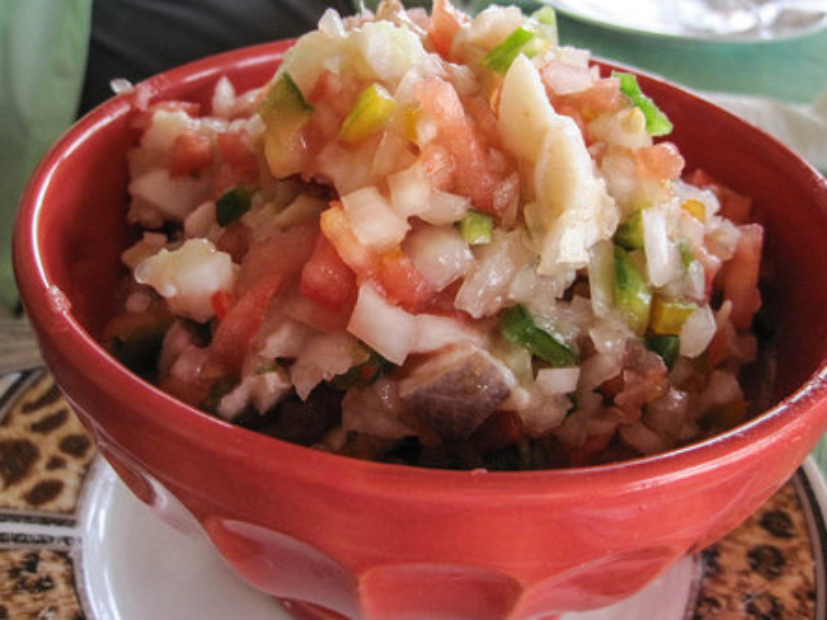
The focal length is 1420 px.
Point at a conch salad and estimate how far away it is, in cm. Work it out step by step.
Pixel: (440, 254)
Opposite edges: (133, 209), (759, 293)
Size in the image = sqrt((759 - 133)**2 + (293 - 209)**2) = 632 px
Real size ~ 11.3 cm
Distance = focal length * real size / size in the image = 1420 * 11.3 / 632 = 25.4 cm
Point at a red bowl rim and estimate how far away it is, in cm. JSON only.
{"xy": [393, 471], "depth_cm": 21.1}
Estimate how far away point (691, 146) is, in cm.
31.1
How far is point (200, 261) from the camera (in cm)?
25.6
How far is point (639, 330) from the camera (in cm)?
25.9
